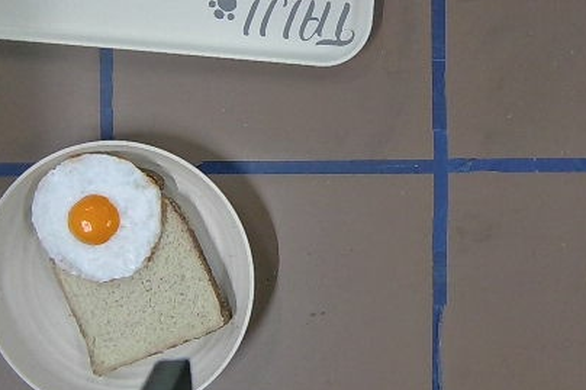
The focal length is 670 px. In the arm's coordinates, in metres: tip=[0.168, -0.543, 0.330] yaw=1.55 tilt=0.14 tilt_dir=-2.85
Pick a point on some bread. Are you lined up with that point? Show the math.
Bread: pixel (142, 315)
Going straight down, the gripper lands at: (383, 218)
Gap right in the picture ≈ -0.173 m
Gap up in the picture ≈ -0.066 m
Picture right, in the arm's axes = (cos(yaw), sin(yaw)) = (cos(1.55), sin(1.55)) = (0.021, 1.000)
Picture up, in the arm's axes = (-sin(yaw), cos(yaw)) = (-1.000, 0.021)
Move = gap right · picture right + gap up · picture up = -0.173 · (0.021, 1.000) + (-0.066) · (-1.000, 0.021) = (0.062, -0.174) m
New position = tip + move = (0.168, -0.543) + (0.062, -0.174) = (0.230, -0.717) m
Distance to move = √(0.062² + (-0.174)²) = 0.185 m
Lined up (within 0.02 m)? 0.185 ≥ 0.02, so no
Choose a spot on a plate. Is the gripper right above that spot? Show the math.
Plate: pixel (29, 322)
Going straight down, the gripper lands at: (383, 218)
Gap right in the picture ≈ -0.260 m
Gap up in the picture ≈ -0.072 m
Picture right, in the arm's axes = (cos(yaw), sin(yaw)) = (cos(1.55), sin(1.55)) = (0.021, 1.000)
Picture up, in the arm's axes = (-sin(yaw), cos(yaw)) = (-1.000, 0.021)
Move = gap right · picture right + gap up · picture up = -0.260 · (0.021, 1.000) + (-0.072) · (-1.000, 0.021) = (0.067, -0.262) m
New position = tip + move = (0.168, -0.543) + (0.067, -0.262) = (0.235, -0.805) m
Distance to move = √(0.067² + (-0.262)²) = 0.270 m
Lined up (within 0.02 m)? 0.270 ≥ 0.02, so no
